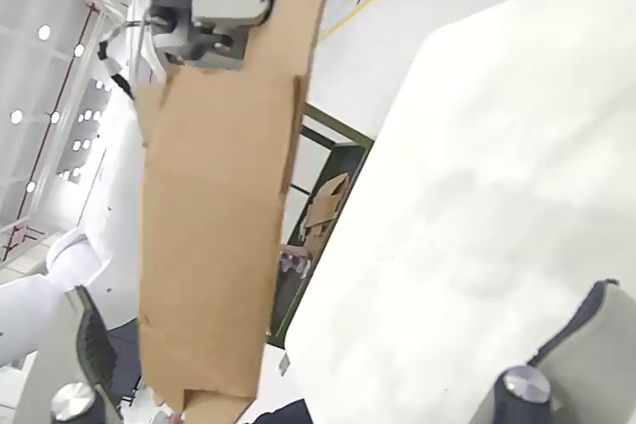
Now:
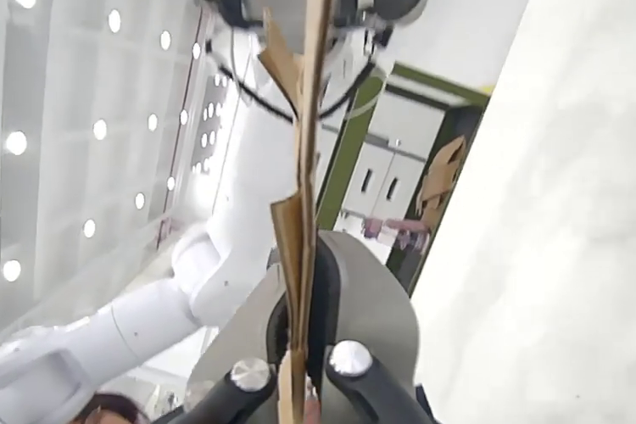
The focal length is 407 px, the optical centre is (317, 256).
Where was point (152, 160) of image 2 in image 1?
[10, 158]
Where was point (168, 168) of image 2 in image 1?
[29, 170]
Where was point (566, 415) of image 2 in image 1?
[433, 408]
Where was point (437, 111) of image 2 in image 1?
[323, 148]
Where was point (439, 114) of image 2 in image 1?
[325, 151]
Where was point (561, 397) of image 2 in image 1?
[429, 393]
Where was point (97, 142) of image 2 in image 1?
out of view
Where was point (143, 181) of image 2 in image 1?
out of view
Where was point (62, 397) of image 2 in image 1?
out of view
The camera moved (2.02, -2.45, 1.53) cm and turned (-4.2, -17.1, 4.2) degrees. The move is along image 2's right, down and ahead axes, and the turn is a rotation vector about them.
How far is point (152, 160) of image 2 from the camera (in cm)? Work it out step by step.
Same point in image 1: (10, 158)
Lens distortion: too large to triangulate
Depth by eye ≈ 689.3 cm
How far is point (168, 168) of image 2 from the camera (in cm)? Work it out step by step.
Same point in image 1: (29, 170)
Lens distortion: too large to triangulate
Depth by eye ≈ 730.9 cm
